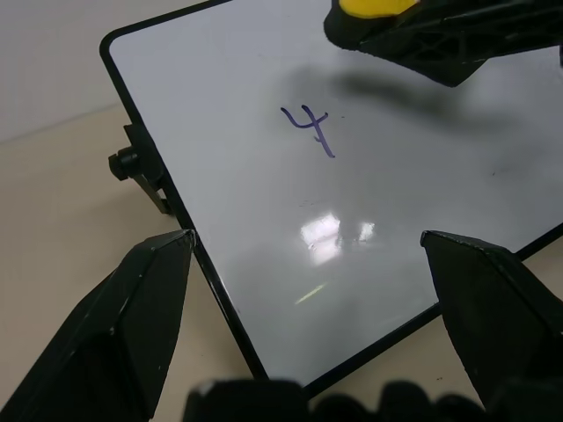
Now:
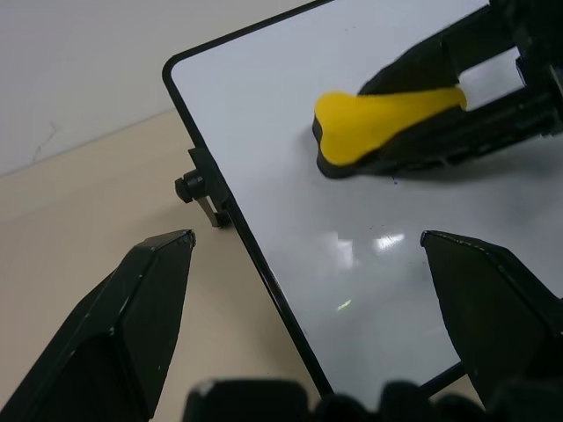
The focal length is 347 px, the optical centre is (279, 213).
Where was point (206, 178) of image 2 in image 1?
[141, 155]
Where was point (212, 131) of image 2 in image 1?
[150, 109]
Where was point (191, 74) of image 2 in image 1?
[129, 51]
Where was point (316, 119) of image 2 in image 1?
moved
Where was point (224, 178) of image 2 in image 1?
[161, 156]
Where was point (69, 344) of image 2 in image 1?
on the gripper
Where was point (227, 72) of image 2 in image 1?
[167, 50]
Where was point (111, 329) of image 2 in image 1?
on the gripper
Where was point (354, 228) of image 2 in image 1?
[289, 205]
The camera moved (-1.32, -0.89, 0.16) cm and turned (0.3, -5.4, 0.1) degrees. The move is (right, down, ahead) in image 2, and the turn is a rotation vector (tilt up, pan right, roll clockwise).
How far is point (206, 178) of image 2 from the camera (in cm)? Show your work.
Same point in image 1: (141, 155)
Lens distortion: small
Without the rotation = (141, 155) rotated by (-0.3, 5.4, -0.1) degrees = (178, 159)
Shift in x = 178 - 206 = -28 px
Pixels from centre = 178 - 279 = -101 px
Depth = (focal length * move right - pixels from centre * move ahead) / shift = (347 * (-1.32) - (-101) * 0.16) / (-28) = (-458.04 - (-16.16)) / (-28) = -441.88 / (-28) = 15.8 cm
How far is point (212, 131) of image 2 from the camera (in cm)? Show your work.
Same point in image 1: (150, 109)
Lens distortion: small
Without the rotation = (150, 109) rotated by (-0.3, 5.4, -0.1) degrees = (186, 114)
Shift in x = 186 - 212 = -26 px
Pixels from centre = 186 - 279 = -93 px
Depth = (focal length * move right - pixels from centre * move ahead) / shift = (347 * (-1.32) - (-93) * 0.16) / (-26) = (-458.04 - (-14.88)) / (-26) = -443.16 / (-26) = 17.0 cm
